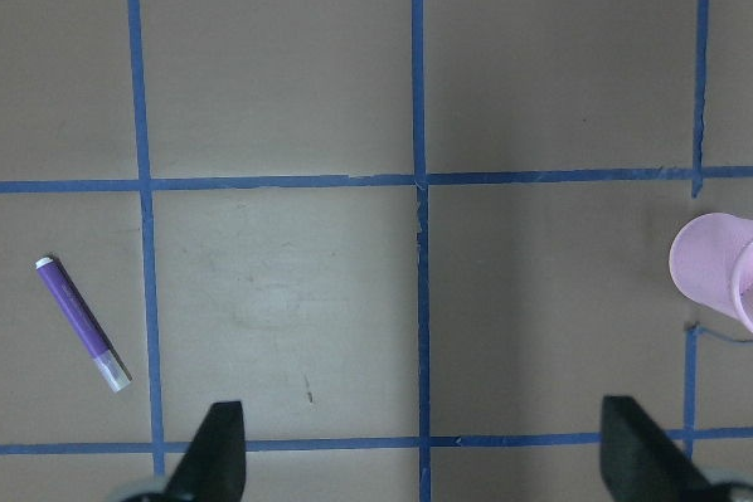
Question: Determine the left-right offset of the cup from the fingertips. In centimetres, please.
Answer: right by 24cm

Question: How far to go forward till I'm level with the cup? In centimetres, please.
Answer: 26cm

Question: Would the gripper still be short of the purple pen after advancing 60cm in the direction it points?
Answer: no

Question: State whether the purple pen appears left or right of the gripper.
Answer: left

